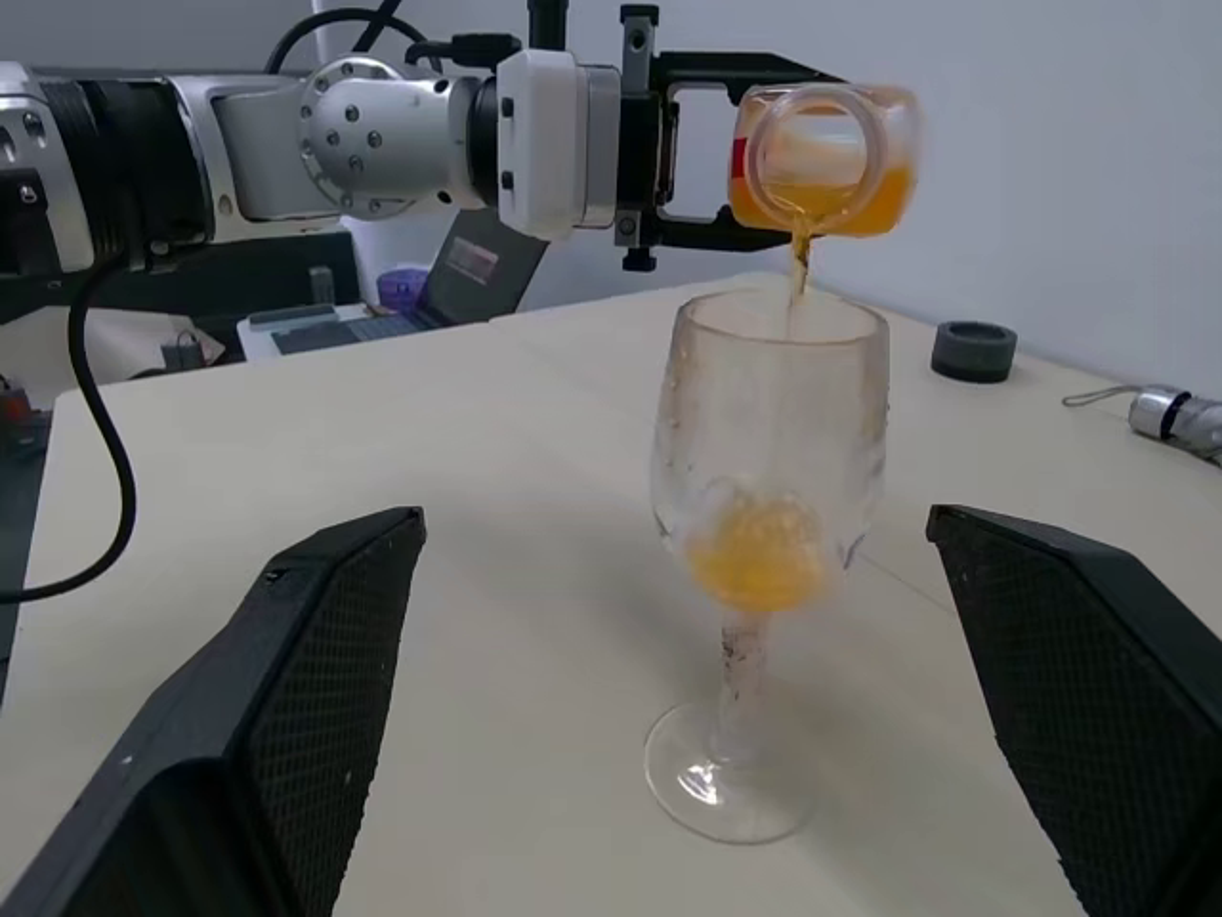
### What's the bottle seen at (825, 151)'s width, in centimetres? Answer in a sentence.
I'd say 5.5 cm.

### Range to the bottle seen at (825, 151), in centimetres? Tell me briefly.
Approximately 21.9 cm.

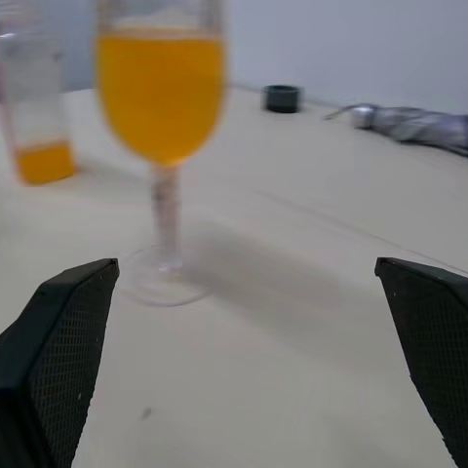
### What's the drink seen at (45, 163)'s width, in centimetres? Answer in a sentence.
I'd say 3.9 cm.

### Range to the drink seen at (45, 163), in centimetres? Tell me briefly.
Approximately 40.4 cm.

